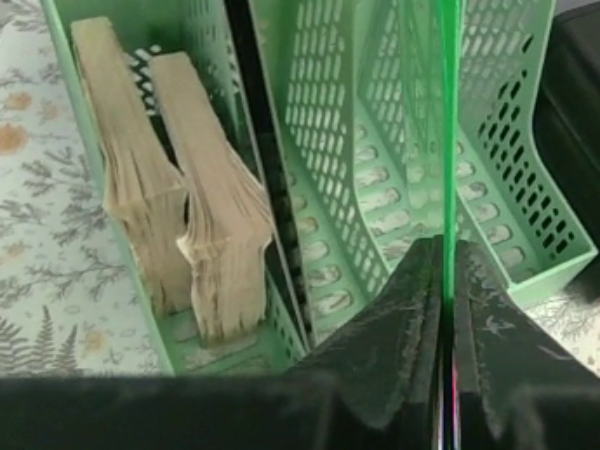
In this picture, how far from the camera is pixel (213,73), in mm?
469 mm, roughly.
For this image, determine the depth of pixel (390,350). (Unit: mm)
Approximately 90 mm.
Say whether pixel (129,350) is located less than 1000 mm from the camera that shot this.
Yes
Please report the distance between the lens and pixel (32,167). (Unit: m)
Estimated at 0.665 m.
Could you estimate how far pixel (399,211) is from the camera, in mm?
666 mm, roughly.
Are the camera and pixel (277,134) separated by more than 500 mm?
No
